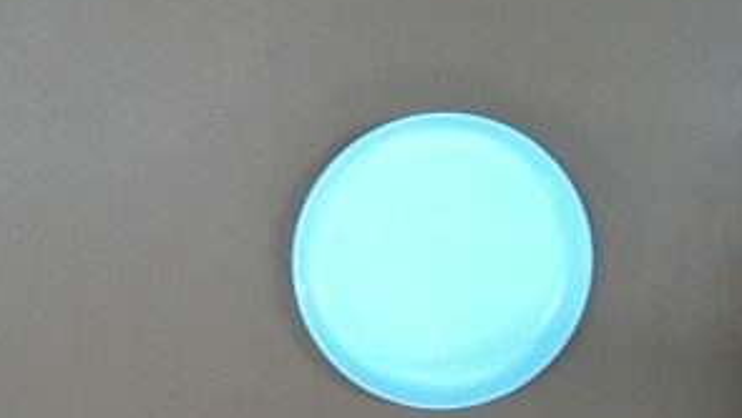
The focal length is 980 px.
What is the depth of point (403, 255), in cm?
62.1
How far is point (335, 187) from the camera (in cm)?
61.5
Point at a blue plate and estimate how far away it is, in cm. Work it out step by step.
Location: (446, 237)
Endpoints: (293, 261), (592, 261)
Size in pixels = 592 - 293 = 299 px
Actual size ≈ 18.7 cm
Depth = focal length * actual size / size in pixels = 980 * 18.7 / 299 = 61.3 cm
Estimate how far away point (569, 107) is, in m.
0.611
